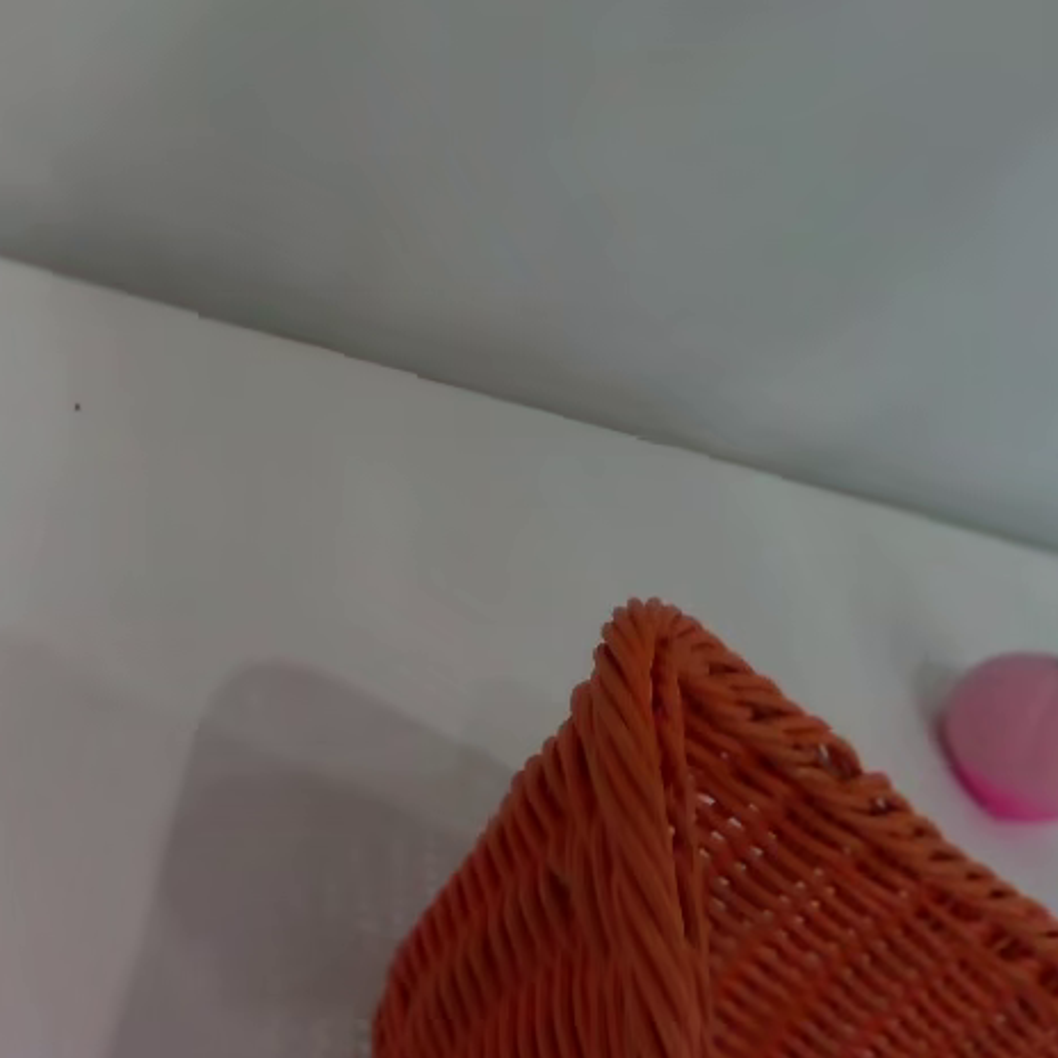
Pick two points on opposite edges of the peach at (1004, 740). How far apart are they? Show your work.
Actual span ≈ 5.4 cm
Endpoints: (1004, 655), (1004, 819)
Apparent span = 819 - 655 = 164 px
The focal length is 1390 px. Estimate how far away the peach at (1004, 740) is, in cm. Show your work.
Depth = focal length · actual span / apparent span = 1390 · 5.4 / 164 = 45.8 cm
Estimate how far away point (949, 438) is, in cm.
54.3
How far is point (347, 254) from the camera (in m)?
0.446
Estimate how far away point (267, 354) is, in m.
0.437
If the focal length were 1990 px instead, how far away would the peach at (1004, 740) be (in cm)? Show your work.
Depth = focal length · actual span / apparent span = 1990 · 5.4 / 164 = 65.5 cm
